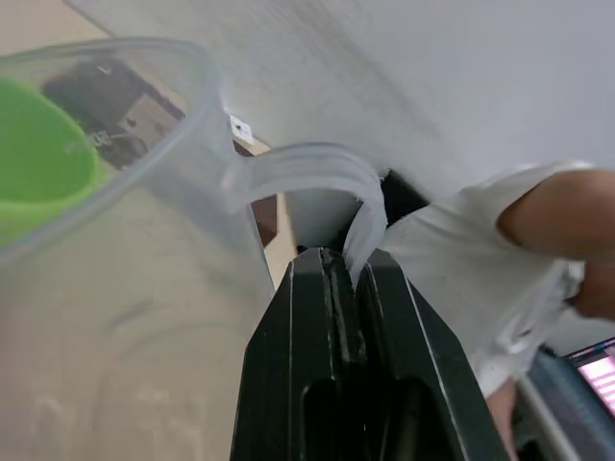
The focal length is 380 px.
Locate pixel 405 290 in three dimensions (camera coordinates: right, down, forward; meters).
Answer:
(0.018, 0.012, 0.070)

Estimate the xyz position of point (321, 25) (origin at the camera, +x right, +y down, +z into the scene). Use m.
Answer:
(0.023, -0.341, 0.630)

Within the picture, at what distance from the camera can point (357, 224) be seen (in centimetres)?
8.2

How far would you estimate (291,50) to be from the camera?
65.8 centimetres

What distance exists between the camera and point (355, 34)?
0.647 meters

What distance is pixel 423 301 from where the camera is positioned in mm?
69

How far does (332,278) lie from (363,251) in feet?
0.036

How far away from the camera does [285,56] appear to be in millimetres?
663

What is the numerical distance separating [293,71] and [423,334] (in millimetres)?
696

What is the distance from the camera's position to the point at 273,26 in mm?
621

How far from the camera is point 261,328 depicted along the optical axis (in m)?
0.065

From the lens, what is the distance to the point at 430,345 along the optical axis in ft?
0.200

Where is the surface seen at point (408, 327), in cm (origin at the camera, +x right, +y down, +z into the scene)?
(1.7, 1.7, 6.2)

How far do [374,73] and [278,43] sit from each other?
190 mm

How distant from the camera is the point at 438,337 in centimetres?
6.3
